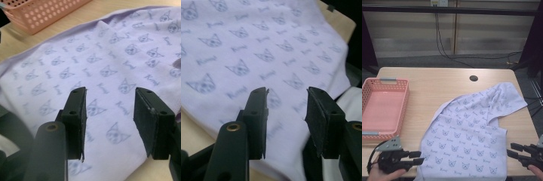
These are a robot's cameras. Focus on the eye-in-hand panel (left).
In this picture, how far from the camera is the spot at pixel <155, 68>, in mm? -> 248
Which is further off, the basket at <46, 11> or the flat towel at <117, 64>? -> basket
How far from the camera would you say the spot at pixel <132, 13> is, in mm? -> 400
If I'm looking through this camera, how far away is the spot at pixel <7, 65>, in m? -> 0.391
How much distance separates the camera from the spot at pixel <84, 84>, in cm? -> 28.7
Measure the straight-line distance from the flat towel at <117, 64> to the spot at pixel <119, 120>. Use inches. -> 4.5
